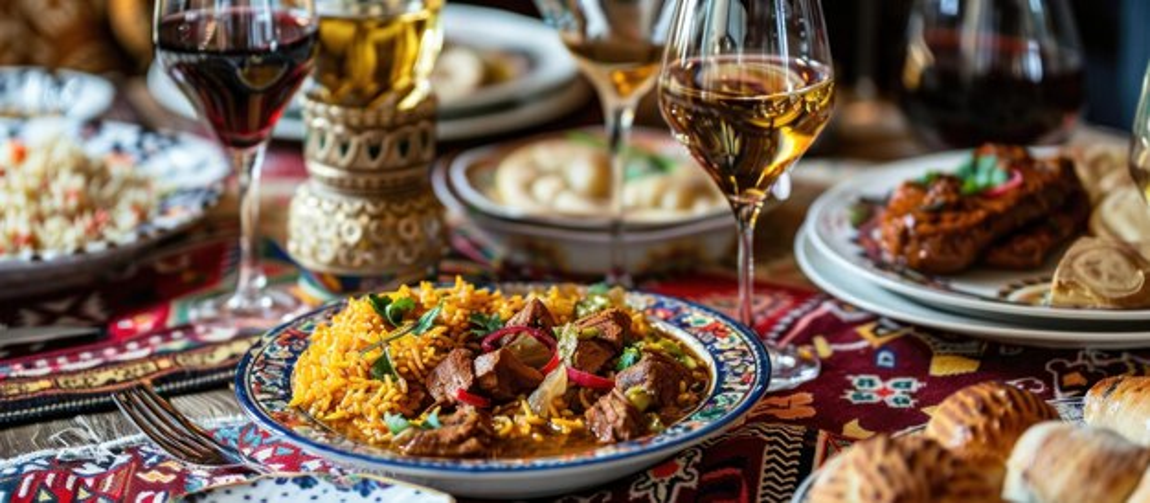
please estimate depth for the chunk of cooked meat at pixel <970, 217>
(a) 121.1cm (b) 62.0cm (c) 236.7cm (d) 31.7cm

a

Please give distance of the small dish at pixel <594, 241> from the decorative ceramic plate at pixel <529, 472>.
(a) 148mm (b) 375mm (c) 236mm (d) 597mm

b

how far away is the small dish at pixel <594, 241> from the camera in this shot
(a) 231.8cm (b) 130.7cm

b

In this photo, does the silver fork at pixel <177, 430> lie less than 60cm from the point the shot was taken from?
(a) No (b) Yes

a

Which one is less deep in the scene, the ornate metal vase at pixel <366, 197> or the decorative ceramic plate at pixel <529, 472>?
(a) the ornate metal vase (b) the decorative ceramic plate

b

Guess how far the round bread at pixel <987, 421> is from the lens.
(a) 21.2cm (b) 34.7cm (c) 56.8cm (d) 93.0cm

d

